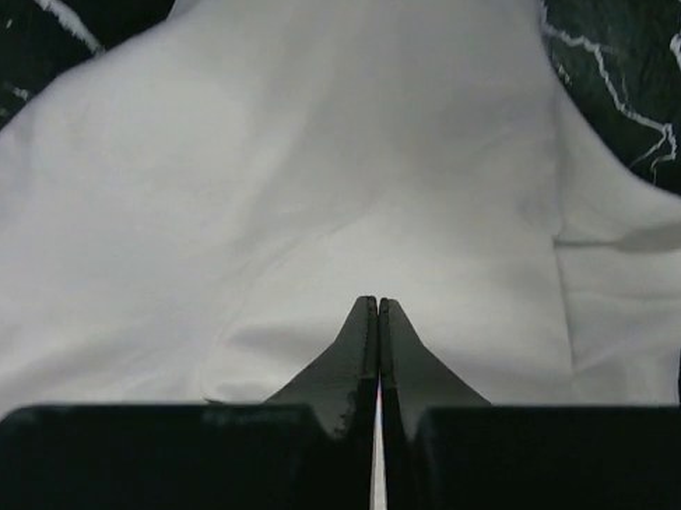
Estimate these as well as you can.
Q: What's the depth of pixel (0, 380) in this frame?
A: Close to 0.316 m.
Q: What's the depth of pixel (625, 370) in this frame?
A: Close to 0.237 m.
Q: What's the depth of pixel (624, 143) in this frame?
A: Close to 0.177 m.
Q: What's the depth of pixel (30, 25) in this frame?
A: Close to 0.189 m.
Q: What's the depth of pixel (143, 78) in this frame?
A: Close to 0.183 m.
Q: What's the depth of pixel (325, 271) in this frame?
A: Close to 0.218 m.
